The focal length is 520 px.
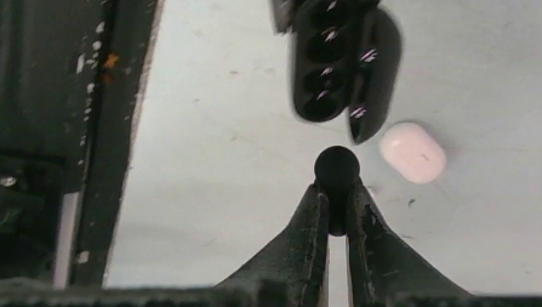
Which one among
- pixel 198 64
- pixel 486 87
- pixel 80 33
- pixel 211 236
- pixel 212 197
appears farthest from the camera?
pixel 211 236

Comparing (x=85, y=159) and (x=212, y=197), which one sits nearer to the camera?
(x=85, y=159)

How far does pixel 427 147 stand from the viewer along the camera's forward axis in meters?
0.417

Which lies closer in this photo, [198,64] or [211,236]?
[198,64]

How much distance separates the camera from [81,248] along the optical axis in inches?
19.59

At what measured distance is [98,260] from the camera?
0.506m

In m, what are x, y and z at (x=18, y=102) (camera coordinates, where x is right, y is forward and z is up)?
(-0.169, 0.377, 0.035)

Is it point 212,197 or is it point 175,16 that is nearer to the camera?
point 175,16

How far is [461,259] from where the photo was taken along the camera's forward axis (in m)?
0.550

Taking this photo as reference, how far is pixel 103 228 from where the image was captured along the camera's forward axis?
0.481 meters

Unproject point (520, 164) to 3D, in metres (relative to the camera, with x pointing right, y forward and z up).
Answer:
(0.237, 0.471, -0.011)

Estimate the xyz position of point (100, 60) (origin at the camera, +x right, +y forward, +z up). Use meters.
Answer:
(-0.114, 0.368, 0.064)

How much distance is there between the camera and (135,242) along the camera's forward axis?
18.90 inches

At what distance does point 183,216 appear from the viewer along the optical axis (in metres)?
0.466

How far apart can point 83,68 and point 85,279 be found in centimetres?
23.9

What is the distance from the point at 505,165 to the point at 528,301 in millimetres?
481

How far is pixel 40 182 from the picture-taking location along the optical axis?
0.419m

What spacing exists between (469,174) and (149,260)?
305 millimetres

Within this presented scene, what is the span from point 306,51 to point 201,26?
0.178 meters

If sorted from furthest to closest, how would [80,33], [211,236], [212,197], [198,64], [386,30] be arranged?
[211,236], [212,197], [198,64], [80,33], [386,30]

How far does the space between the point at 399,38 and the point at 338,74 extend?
0.102 ft

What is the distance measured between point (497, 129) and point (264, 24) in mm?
229

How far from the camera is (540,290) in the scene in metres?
0.608
